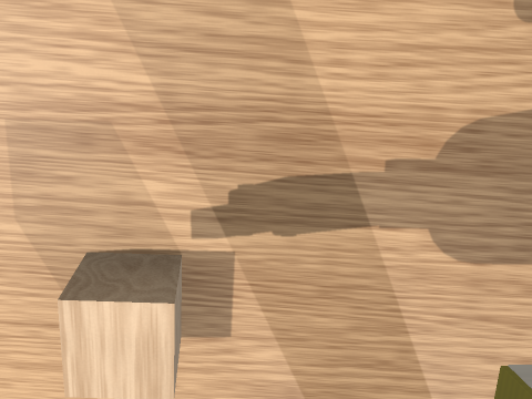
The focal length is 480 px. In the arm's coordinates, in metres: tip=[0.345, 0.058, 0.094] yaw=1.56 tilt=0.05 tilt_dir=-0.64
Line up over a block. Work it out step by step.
Block: at (122, 326)
Spot straight below the gripper: (231, 236)
Offset right in the image ≈ -0.037 m
Offset up in the image ≈ -0.016 m
Image right, in the arm's axes = (cos(yaw), sin(yaw)) = (cos(1.56), sin(1.56)) = (0.011, 1.000)
Image up, in the arm's axes = (-sin(yaw), cos(yaw)) = (-1.000, 0.011)
Move = offset right × image right + offset up × image up = -0.037 × (0.011, 1.000) + (-0.016) × (-1.000, 0.011) = (0.016, -0.037) m
New position = tip + move = (0.345, 0.058) + (0.016, -0.037) = (0.361, 0.021) m
Length of the move = √(0.016² + (-0.037)²) = 0.040 m
Lined up to begin with (within 0.02 m)? 0.040 ≥ 0.02, so no
